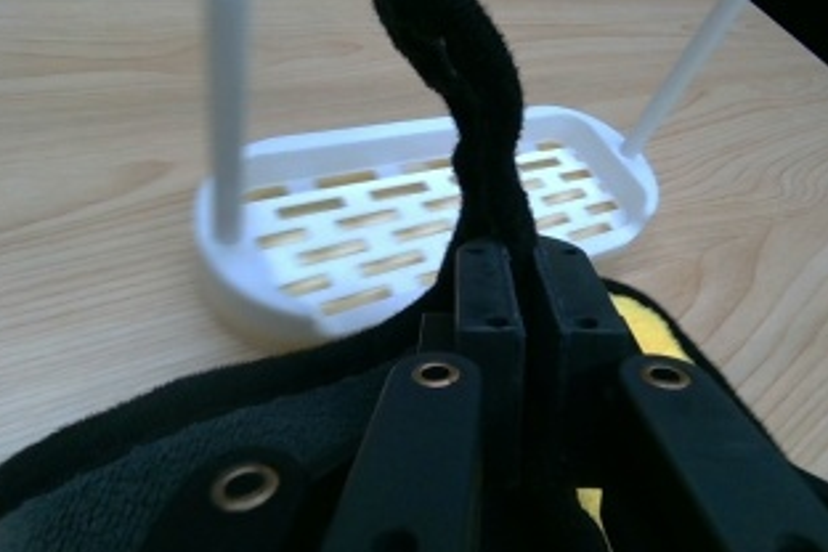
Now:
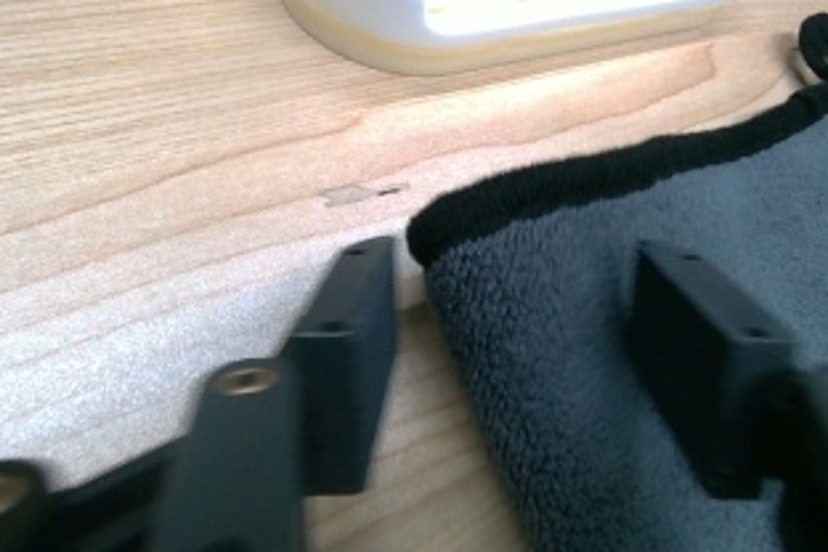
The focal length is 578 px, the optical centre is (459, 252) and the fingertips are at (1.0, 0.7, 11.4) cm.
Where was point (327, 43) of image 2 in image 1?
[237, 334]
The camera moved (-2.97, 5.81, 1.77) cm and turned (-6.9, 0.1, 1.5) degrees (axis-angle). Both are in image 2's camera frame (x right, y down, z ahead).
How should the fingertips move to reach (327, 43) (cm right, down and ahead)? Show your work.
In image 1: (237, 334)
Lens distortion: small
With the camera's turn undone = (237, 334) rotated by (6.9, -0.1, -1.5) degrees = (239, 270)
Shift in y = 270 − 43 = 227 px
Pixels from centre = 270 − 252 = 18 px
Depth = (focal length × move down − pixels from centre × move ahead) ÷ shift = (578 × 5.81 − 18 × 1.77) ÷ 227 = (3358.18 − 31.86) ÷ 227 = 3326.32 ÷ 227 = 14.7 cm
Right of the camera = (x − centre x) × depth ÷ focal length = (327 − 459) × 14.7 ÷ 578 = -3.4 cm
Down from the camera = (y − centre y) × depth ÷ focal length = (43 − 252) × 14.7 ÷ 578 = -5.3 cm
Offset = (right, down, depth) − fingertips = (-3.4, -5.3, 14.7) − (1.0, 0.7, 11.4) = (-4.4, -6.0, 3.3) cm
Between the fingers? no
